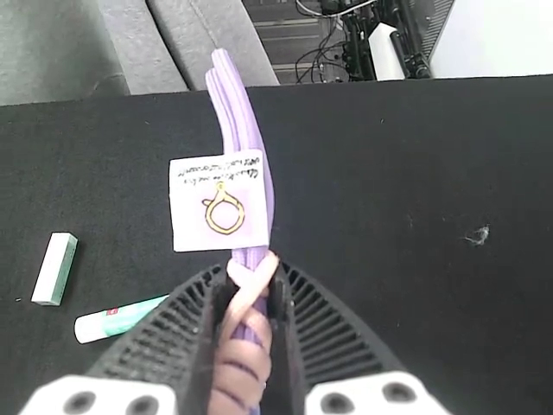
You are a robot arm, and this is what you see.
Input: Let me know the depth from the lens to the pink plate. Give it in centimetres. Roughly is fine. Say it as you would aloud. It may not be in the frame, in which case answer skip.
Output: skip
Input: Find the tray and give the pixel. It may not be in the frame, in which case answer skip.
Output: skip
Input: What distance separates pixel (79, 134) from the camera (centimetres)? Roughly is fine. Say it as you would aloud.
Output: Forty-one centimetres
